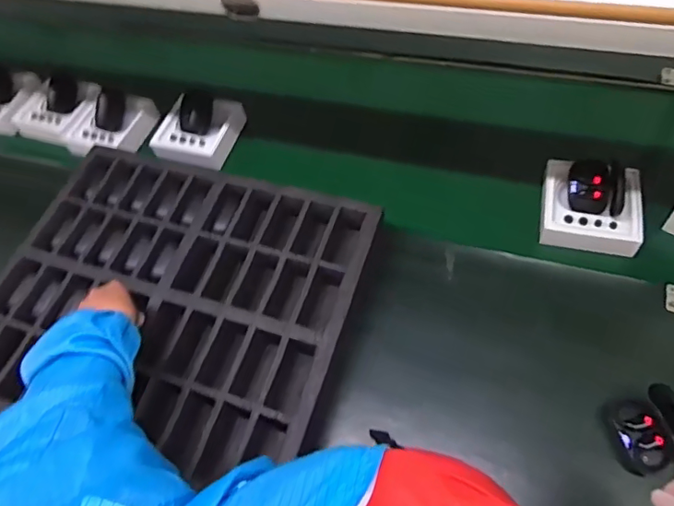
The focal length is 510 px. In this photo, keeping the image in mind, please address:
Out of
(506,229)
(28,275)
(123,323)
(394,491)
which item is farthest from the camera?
(506,229)

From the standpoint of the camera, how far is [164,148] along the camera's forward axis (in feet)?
3.211

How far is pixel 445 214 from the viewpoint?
1.425 meters

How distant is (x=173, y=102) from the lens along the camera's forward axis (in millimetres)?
1012

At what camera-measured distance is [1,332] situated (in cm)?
78.2

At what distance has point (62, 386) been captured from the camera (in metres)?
0.497

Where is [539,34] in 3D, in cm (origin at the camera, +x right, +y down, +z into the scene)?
(23.1, -25.0, 55.6)

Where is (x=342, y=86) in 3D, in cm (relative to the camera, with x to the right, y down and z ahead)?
(1.7, -50.3, 149.3)

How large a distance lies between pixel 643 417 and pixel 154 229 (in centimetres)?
72.8

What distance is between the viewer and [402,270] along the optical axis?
0.848 m

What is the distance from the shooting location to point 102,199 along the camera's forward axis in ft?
2.845

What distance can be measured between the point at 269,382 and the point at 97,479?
15.29 inches

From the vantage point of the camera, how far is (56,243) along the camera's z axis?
2.747 ft

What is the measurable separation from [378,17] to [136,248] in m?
0.513

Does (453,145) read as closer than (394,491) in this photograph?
No

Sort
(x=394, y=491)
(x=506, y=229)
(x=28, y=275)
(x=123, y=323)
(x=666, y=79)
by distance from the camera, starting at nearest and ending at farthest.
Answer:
1. (x=394, y=491)
2. (x=123, y=323)
3. (x=28, y=275)
4. (x=666, y=79)
5. (x=506, y=229)

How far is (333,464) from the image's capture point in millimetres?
332

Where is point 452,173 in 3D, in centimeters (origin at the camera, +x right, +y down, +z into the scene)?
(32.2, -22.6, 140.9)

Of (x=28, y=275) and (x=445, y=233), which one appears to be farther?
(x=445, y=233)

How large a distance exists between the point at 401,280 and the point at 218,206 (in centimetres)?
31.9

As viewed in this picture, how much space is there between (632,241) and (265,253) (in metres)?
0.538

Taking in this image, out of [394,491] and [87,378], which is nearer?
[394,491]

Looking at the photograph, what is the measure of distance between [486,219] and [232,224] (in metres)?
0.818
